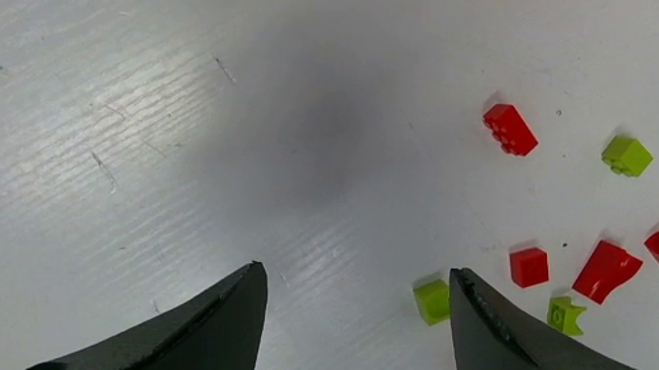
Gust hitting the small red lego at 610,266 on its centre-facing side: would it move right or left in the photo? Right.
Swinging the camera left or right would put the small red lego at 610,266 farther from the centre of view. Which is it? Left.
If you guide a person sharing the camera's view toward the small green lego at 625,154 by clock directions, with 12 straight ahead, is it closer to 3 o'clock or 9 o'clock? 3 o'clock.
